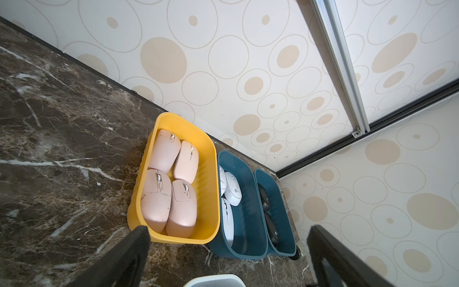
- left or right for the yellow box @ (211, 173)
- left
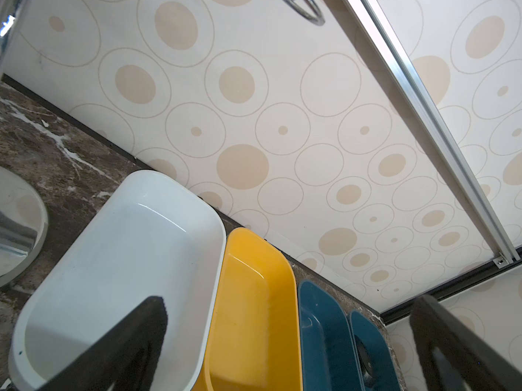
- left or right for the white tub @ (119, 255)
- left
